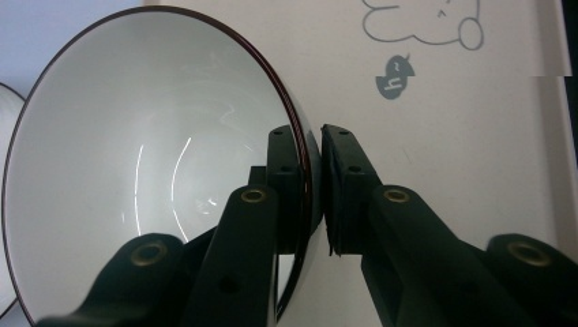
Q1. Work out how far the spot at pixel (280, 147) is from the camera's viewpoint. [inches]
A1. Estimated at 3.8 inches.

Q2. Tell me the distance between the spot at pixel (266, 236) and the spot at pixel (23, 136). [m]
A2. My estimate is 0.139 meters.

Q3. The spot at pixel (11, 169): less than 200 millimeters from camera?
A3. yes

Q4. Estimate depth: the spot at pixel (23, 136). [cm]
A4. 13.3 centimeters.

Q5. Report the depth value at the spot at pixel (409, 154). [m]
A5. 0.178 meters or so.

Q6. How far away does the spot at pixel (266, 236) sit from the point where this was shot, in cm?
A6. About 6.1 centimeters.

